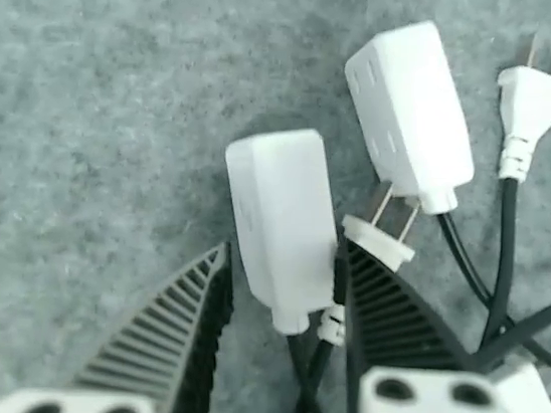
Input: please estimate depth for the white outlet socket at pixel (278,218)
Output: 0.120 m.
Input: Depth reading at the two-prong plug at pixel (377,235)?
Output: 0.142 m.
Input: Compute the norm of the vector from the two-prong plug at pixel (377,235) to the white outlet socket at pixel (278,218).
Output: 0.039 m.
